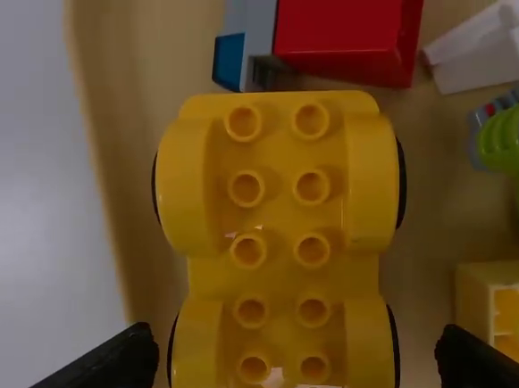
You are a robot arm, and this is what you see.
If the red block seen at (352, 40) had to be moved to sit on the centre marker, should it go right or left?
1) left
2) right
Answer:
1
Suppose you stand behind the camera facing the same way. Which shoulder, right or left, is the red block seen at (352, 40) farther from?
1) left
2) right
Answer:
1
